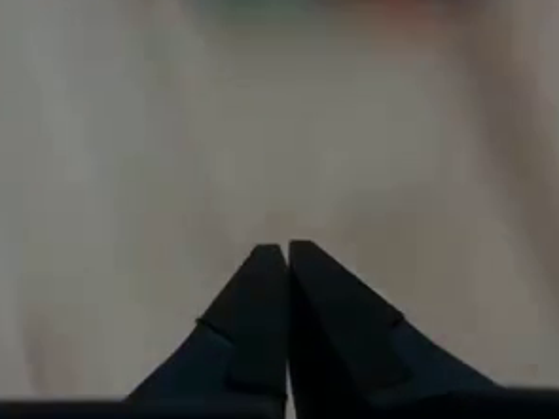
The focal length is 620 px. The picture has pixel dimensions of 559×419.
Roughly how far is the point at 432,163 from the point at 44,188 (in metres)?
0.162

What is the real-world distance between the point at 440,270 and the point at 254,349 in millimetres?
206

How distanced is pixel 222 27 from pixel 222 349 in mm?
209

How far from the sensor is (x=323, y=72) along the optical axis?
25.8 cm

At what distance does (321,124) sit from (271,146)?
0.023 metres

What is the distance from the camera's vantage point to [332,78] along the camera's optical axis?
25.8cm

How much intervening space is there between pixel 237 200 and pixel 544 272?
0.129 metres

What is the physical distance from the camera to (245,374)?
0.206 feet

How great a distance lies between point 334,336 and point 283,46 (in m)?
0.201

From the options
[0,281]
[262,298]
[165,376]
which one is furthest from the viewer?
[0,281]

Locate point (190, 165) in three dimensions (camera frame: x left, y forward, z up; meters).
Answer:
(0.038, 0.253, 0.018)

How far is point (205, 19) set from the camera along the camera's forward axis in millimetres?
253

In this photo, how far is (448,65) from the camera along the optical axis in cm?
26.2

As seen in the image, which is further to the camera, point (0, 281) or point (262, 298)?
point (0, 281)

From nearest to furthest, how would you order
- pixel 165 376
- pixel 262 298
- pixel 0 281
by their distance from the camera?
1. pixel 165 376
2. pixel 262 298
3. pixel 0 281

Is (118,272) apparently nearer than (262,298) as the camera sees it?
No

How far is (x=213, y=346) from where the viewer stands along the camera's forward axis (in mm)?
68

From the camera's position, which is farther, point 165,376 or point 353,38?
point 353,38

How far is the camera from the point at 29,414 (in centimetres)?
3.4

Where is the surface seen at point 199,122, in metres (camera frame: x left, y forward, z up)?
(0.034, 0.253, 0.037)

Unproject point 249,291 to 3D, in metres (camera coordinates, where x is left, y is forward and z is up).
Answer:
(0.004, 0.085, -0.011)

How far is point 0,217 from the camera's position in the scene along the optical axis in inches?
9.69

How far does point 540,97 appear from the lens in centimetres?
26.6
